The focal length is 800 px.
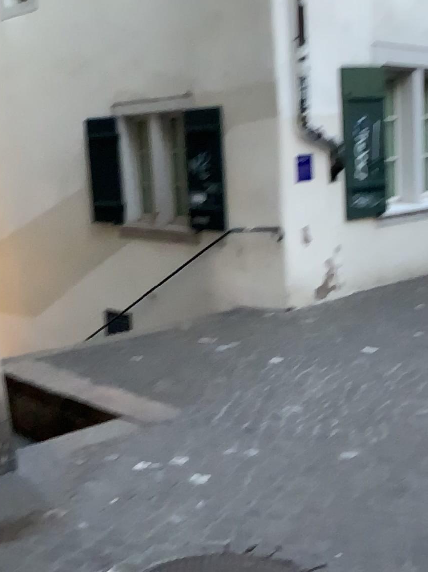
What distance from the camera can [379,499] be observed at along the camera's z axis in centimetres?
368

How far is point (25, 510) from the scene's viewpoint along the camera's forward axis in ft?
11.8

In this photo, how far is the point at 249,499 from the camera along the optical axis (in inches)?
146

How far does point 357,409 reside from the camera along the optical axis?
5.05m

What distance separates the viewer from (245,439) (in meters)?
4.59

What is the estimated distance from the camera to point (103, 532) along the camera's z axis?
3328 millimetres

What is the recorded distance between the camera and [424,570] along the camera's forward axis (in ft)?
9.91

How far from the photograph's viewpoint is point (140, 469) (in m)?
4.20
